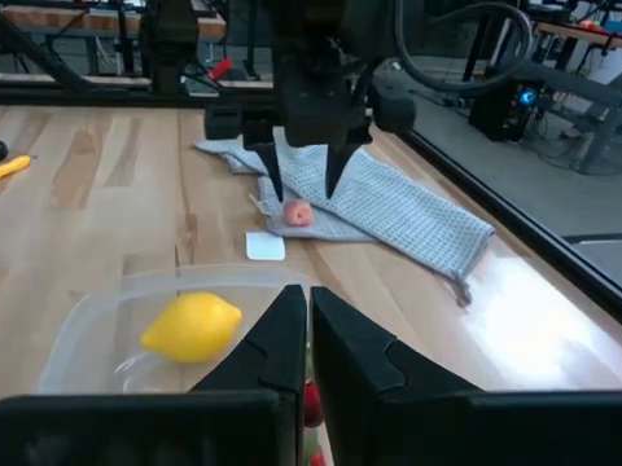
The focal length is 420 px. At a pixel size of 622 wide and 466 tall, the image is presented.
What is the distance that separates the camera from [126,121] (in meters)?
0.624

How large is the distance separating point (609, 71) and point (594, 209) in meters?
1.318

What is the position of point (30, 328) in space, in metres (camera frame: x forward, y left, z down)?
(0.278, 0.197, 0.067)

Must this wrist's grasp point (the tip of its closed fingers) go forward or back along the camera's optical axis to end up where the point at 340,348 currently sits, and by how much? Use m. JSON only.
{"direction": "back", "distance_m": 0.036}

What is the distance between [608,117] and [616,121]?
2.17 inches

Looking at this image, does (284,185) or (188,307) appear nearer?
(188,307)

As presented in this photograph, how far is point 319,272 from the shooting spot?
0.379 metres

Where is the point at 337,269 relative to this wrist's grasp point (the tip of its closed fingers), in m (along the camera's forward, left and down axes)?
(0.276, -0.022, 0.015)

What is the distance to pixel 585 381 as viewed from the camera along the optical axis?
12.58 inches

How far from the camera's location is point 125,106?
677mm

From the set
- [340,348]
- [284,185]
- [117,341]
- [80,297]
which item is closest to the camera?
[340,348]

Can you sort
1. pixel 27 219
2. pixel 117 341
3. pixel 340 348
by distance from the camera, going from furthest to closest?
1. pixel 27 219
2. pixel 117 341
3. pixel 340 348

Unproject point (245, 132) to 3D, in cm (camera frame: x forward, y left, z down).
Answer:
(37.4, 5.9, -9.0)

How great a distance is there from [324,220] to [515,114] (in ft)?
11.655

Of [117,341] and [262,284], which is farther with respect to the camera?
[262,284]

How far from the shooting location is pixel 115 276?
1.100ft

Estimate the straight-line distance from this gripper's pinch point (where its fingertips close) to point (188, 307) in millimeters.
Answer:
155

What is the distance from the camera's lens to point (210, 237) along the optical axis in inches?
15.73

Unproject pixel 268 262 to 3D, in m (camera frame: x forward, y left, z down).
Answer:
(0.380, 0.039, 0.026)

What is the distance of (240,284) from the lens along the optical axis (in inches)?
13.75

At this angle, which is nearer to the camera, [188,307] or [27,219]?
[188,307]

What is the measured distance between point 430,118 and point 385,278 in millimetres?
3759

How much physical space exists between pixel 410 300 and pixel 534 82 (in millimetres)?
3749

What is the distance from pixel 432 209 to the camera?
492 mm

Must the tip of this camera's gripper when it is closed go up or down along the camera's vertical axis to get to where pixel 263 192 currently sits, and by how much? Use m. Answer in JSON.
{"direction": "up", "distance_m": 0.064}

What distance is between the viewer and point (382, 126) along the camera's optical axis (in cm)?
35.9

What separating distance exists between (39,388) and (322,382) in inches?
9.30
